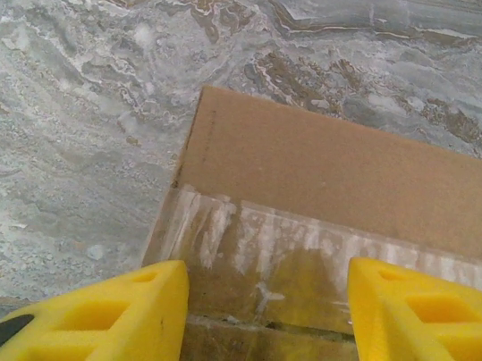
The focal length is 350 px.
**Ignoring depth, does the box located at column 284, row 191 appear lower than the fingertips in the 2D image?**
No.

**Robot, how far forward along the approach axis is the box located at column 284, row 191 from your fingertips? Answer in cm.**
Approximately 1.9 centimetres.

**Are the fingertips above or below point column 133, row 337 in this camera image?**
Above.

